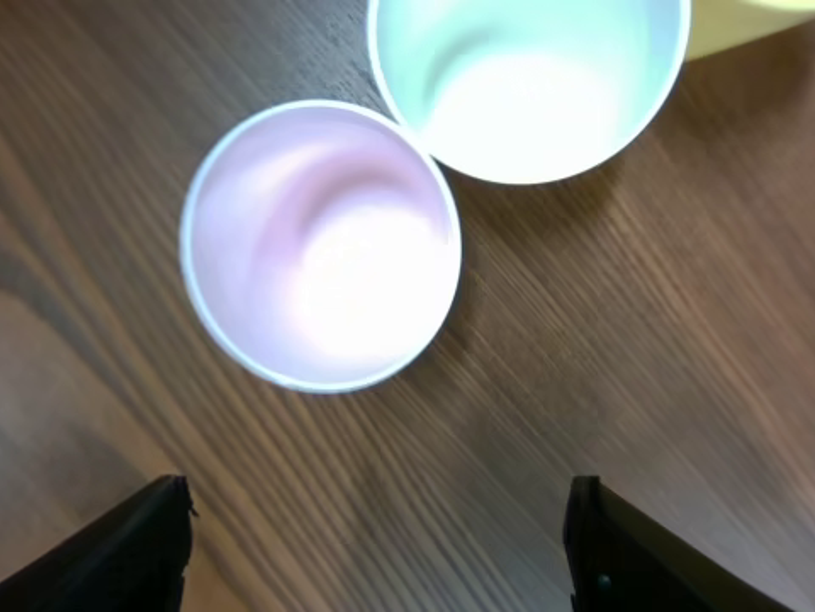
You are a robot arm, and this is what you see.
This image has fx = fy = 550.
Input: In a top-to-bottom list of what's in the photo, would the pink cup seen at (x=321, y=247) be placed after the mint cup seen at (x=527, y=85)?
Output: Yes.
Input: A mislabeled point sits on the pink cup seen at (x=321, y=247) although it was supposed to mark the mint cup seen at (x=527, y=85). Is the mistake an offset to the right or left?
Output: Left.
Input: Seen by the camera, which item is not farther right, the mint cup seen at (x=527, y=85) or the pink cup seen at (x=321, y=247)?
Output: The pink cup.
